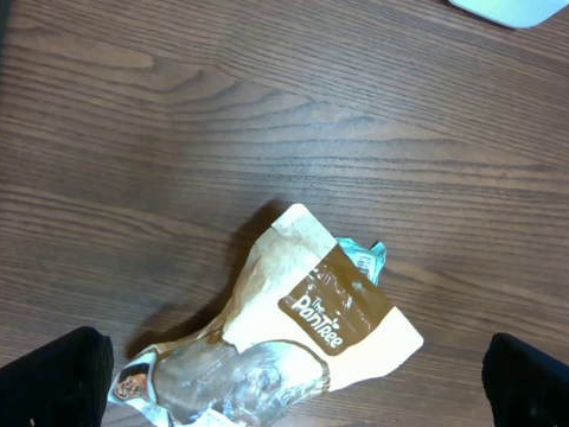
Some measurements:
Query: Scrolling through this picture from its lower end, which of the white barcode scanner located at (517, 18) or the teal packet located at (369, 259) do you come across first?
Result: the teal packet
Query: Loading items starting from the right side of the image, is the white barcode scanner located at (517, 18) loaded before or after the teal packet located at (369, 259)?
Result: before
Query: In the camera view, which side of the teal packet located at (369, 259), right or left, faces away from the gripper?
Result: right
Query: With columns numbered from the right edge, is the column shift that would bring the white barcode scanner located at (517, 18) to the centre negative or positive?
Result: positive
